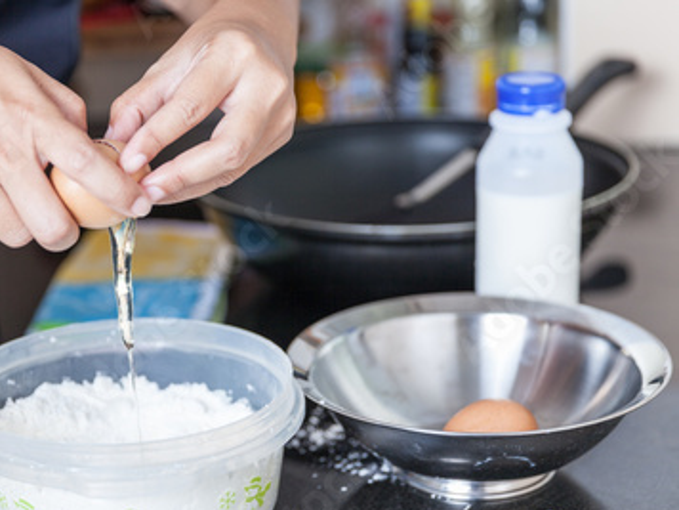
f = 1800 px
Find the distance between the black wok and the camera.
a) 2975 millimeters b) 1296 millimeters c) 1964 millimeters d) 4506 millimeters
b
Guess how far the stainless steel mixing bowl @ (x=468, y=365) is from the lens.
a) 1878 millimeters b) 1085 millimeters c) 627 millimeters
b
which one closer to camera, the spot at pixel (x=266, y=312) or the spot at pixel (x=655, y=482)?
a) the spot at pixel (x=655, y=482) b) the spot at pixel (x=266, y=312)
a
